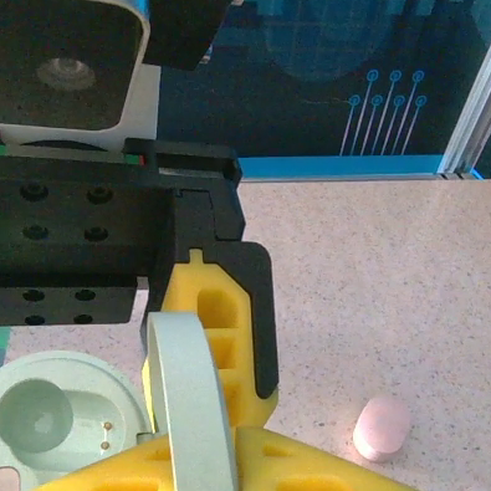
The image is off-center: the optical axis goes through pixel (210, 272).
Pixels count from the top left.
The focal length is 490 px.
**Question:** where is the lid relative to the camera? answer as x, y, z in m, using x right, y up, z backward.
**Answer:** (-0.004, -0.019, -0.070)

